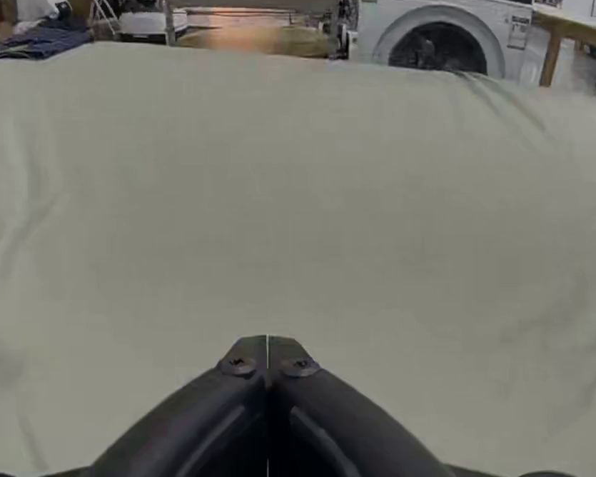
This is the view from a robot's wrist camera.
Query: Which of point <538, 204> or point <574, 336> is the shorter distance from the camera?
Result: point <574, 336>
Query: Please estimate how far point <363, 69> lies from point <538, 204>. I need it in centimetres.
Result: approximately 58.3 cm
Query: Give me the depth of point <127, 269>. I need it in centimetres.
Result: approximately 31.3 cm
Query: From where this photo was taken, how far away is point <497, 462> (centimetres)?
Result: approximately 20.5 cm
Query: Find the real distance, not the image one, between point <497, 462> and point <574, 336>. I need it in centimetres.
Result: approximately 13.2 cm
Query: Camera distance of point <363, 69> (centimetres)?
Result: approximately 86.6 cm
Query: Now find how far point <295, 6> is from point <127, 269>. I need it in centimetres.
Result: approximately 134.1 cm
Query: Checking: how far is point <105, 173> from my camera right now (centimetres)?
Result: approximately 42.2 cm
